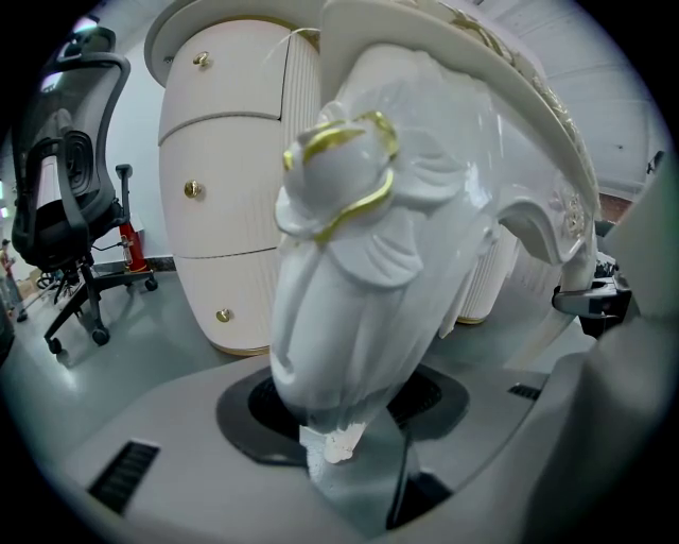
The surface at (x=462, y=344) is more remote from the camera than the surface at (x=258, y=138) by 23.9 cm.
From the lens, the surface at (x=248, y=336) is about 29.4 cm away.
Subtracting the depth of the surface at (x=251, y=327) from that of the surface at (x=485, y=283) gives 5.0 cm.
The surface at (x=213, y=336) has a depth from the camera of 30.4 cm.
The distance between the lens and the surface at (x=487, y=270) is 32.0 cm.
